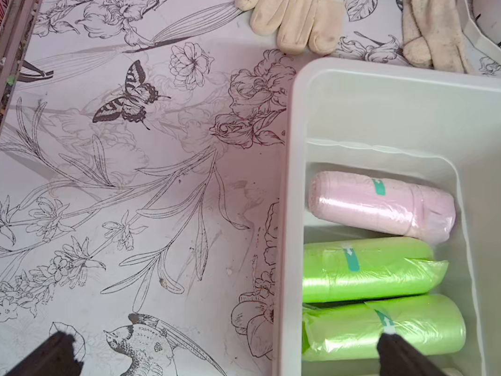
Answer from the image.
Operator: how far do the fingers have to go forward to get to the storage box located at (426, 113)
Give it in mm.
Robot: 191 mm
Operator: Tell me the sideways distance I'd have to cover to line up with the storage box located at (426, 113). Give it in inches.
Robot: right: 6 in
